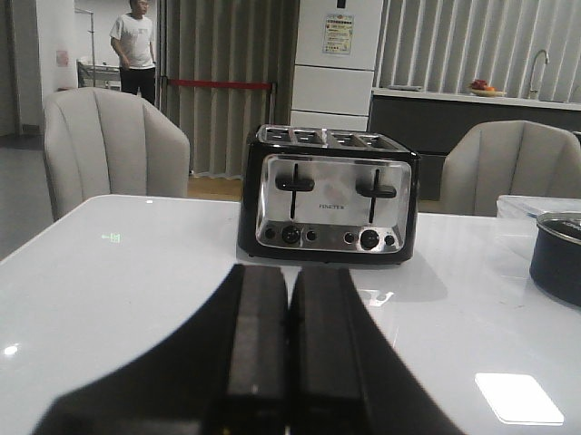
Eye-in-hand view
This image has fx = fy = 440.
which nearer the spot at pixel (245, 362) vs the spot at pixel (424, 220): the spot at pixel (245, 362)
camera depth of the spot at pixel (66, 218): 76.9 centimetres
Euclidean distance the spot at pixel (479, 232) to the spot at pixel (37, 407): 77.4 centimetres
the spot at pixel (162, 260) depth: 63.6 centimetres
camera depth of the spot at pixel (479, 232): 87.2 centimetres
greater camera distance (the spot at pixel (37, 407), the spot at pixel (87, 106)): the spot at pixel (87, 106)
